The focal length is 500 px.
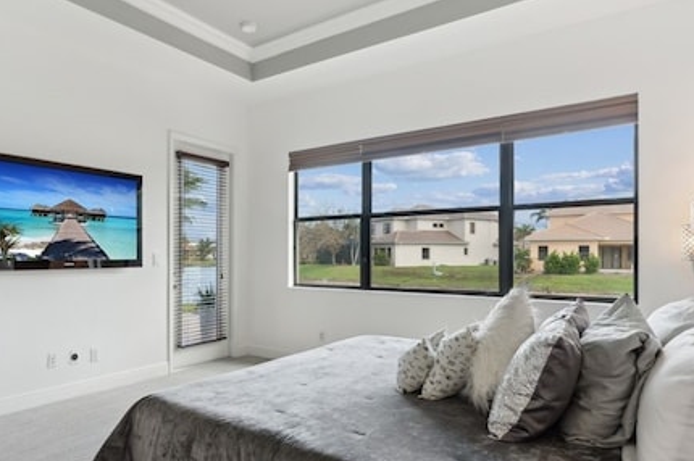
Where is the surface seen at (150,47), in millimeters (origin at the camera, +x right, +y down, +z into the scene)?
(-1615, -1494, 3986)

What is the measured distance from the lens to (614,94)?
3.85 m

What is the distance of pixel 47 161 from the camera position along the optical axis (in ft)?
11.5

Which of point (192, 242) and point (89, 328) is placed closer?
point (89, 328)

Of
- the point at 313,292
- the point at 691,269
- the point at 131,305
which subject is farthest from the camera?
the point at 313,292

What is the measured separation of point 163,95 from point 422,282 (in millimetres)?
2973

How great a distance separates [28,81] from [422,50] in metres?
3.09

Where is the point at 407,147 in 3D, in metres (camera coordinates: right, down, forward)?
(0.52, -0.74, 4.66)

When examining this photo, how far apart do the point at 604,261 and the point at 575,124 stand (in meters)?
1.04

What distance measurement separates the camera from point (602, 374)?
1.47m

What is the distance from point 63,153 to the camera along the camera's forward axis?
3710 millimetres

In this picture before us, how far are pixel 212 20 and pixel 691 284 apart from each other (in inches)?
158

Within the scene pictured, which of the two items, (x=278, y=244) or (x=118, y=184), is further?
(x=278, y=244)

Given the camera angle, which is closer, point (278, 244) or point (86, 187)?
point (86, 187)

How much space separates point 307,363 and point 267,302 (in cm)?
305

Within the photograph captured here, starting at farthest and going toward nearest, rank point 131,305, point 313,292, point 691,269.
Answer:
point 313,292, point 131,305, point 691,269

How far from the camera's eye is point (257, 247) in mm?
5451

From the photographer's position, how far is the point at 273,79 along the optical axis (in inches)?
190

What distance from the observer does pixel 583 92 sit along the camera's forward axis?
396cm

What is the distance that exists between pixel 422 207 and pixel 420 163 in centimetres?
40

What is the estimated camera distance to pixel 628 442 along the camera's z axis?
4.72 feet

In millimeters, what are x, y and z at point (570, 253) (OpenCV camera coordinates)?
(1683, 194, 4083)

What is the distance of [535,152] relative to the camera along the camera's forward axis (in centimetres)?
423
